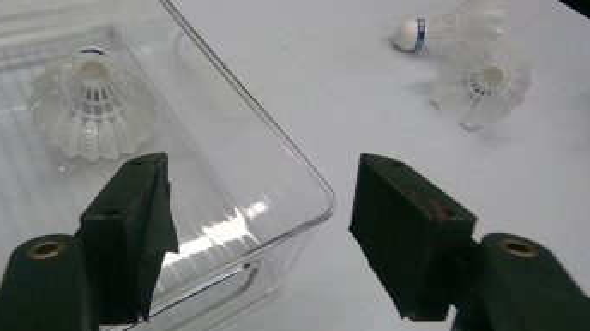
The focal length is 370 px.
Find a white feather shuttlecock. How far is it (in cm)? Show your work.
Location: (482, 84)
Endpoints: (446, 62), (517, 104)
Span in the image = sqrt((517 - 446)^2 + (104 - 62)^2) = 82 px
Physical span: about 6.1 cm
Depth = focal length * physical span / span in the image = 370 * 6.1 / 82 = 27.5 cm
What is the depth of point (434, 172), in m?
0.267
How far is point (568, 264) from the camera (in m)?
0.239
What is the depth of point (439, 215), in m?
0.078
